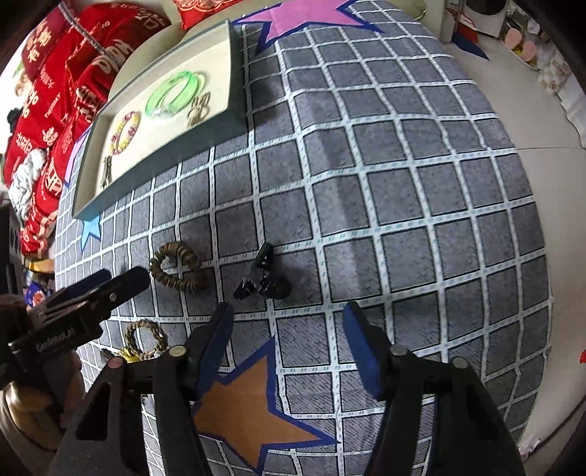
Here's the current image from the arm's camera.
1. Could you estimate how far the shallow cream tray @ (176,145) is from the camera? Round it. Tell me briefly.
Looks like 16 cm.
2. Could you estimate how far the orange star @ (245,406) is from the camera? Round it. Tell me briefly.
Looks like 15 cm.
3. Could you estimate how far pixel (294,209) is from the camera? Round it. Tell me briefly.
Looks like 15 cm.
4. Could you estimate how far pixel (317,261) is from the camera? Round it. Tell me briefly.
Looks like 15 cm.
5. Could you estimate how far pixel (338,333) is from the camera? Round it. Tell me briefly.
Looks like 14 cm.
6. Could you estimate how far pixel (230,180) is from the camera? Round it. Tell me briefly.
Looks like 17 cm.
